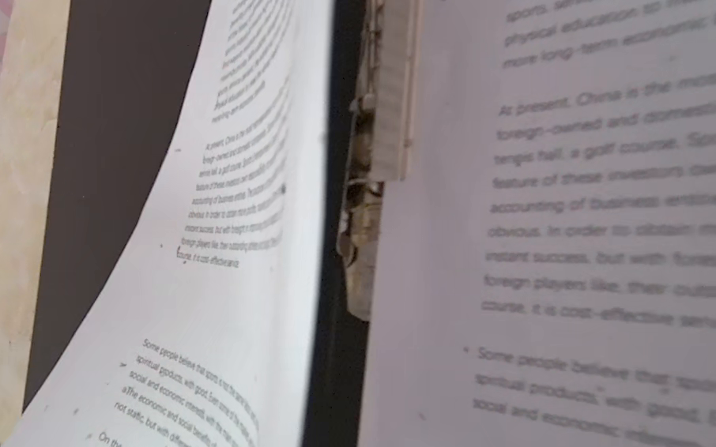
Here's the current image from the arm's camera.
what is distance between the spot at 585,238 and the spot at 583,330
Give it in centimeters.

2.2

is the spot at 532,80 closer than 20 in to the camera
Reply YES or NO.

YES

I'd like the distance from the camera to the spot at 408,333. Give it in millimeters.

167

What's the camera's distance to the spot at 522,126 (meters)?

0.162

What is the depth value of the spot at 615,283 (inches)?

5.6

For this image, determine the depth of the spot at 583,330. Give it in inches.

5.6

